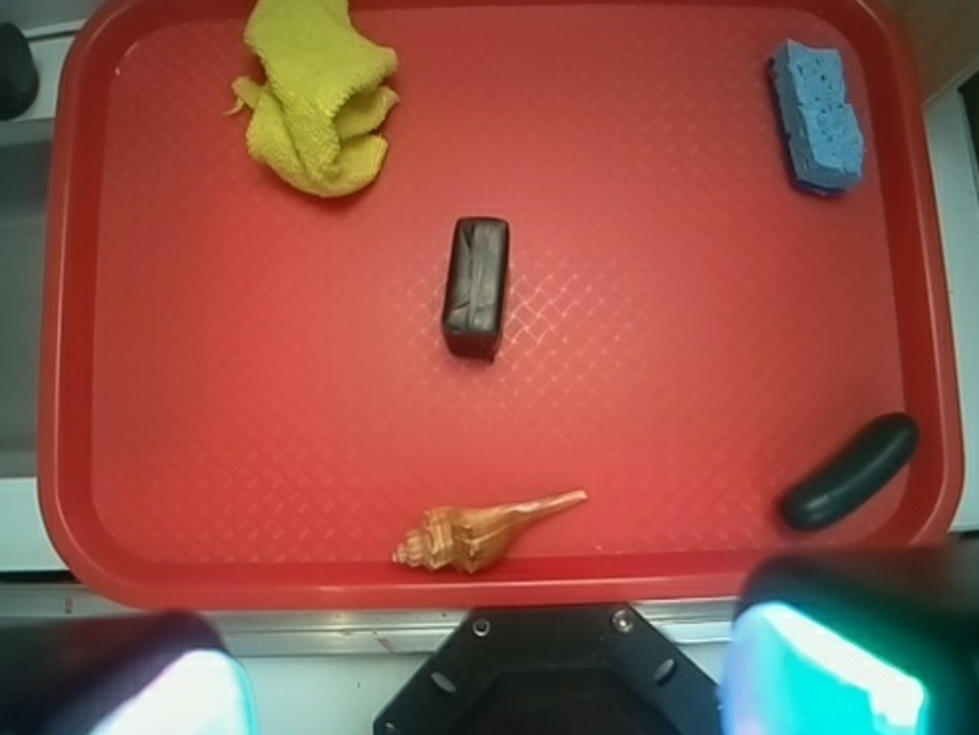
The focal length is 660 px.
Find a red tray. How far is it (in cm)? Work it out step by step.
Position in the image: (692, 511)
Opposite edges: (45, 290), (941, 270)
Size in the image = sqrt((941 - 45)^2 + (290 - 270)^2) = 896 px
Physical size ≈ 40.1 cm
Distance from the camera = focal length * physical size / size in the image = 660 * 40.1 / 896 = 29.5 cm
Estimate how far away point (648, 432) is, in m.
0.288
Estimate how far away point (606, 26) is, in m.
0.304
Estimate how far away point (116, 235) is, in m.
0.293
